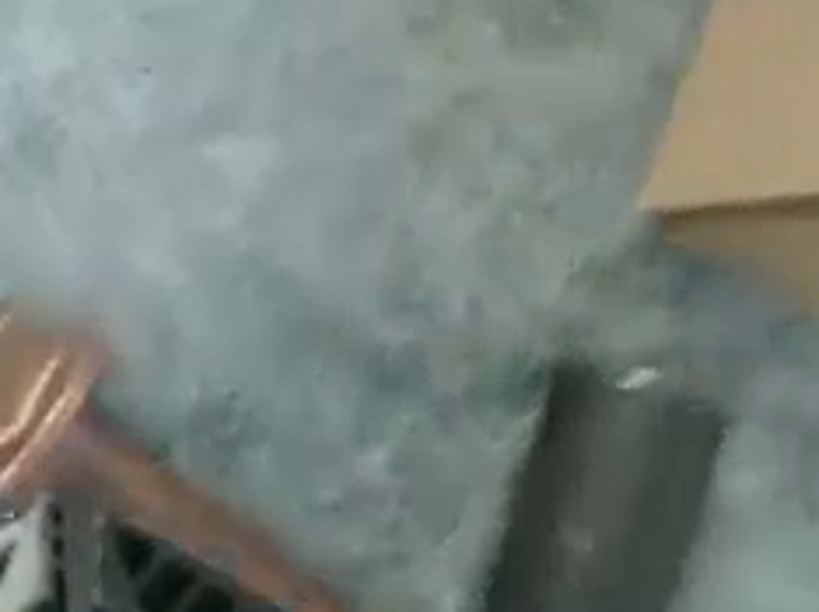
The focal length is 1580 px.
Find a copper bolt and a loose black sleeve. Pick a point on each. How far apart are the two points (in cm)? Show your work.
Copper bolt: pixel (15, 403), depth ≈ 13.3 cm
Loose black sleeve: pixel (596, 536), depth ≈ 15.2 cm
Gap across the image ≈ 5.5 cm
Depth gap = 15.2 - 13.3 = 1.9 cm
Distance = √(gap across the image² + depth gap²) = √(5.5² + 1.9²) = 5.8 cm
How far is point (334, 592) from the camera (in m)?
0.156
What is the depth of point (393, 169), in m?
0.159
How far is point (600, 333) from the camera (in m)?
0.165
